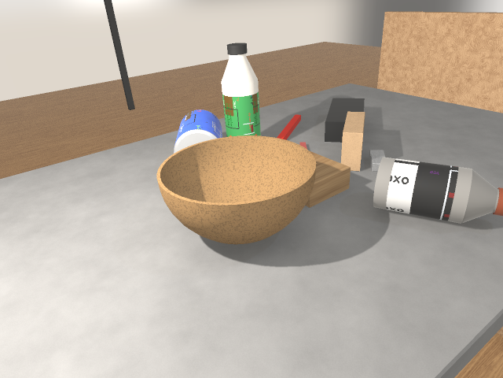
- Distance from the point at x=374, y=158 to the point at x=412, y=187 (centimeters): 15.4
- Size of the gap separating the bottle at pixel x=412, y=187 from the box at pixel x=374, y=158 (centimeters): 6.5
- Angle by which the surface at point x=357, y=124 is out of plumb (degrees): 90
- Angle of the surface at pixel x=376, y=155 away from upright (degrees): 89
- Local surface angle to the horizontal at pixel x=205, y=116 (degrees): 21
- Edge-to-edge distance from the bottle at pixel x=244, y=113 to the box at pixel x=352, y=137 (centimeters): 13.7
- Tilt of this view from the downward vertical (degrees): 61
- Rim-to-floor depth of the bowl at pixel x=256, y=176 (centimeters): 7.6
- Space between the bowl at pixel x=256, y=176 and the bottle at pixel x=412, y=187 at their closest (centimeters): 7.6
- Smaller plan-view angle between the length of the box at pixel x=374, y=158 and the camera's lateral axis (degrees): 79
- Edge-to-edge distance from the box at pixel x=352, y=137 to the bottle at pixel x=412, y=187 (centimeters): 6.7
